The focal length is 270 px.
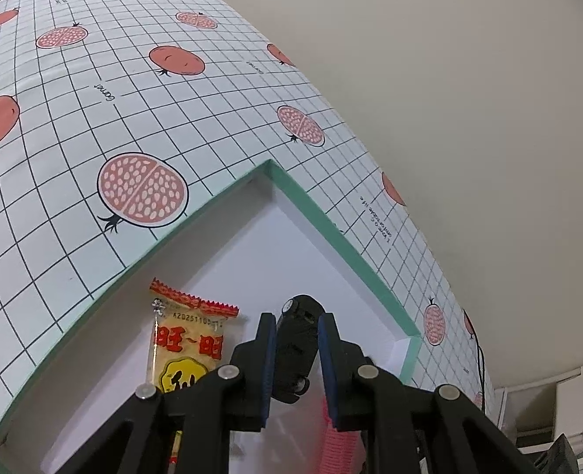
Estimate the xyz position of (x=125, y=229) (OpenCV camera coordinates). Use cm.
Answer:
(-10.8, -0.6, 15.2)

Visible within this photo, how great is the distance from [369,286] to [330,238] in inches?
2.36

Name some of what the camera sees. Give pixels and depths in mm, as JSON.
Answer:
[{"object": "toy car", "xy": [296, 346], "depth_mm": 161}, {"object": "snack packet", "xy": [184, 346], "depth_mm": 123}]

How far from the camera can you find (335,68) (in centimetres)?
38.6

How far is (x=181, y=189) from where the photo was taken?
189 millimetres

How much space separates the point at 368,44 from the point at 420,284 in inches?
15.09

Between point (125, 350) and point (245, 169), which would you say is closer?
point (125, 350)

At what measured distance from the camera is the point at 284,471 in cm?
13.8

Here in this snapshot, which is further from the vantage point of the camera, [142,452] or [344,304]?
[344,304]

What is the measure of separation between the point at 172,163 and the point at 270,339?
0.16m

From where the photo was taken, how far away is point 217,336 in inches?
5.42

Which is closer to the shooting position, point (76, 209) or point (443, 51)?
point (76, 209)

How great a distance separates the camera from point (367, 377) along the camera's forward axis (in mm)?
73

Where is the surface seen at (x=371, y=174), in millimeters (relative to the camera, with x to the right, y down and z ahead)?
(115, -91, 371)

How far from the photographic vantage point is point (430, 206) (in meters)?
0.41

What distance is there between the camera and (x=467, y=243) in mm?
405

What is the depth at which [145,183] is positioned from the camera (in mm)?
172

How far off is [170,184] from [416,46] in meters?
0.40
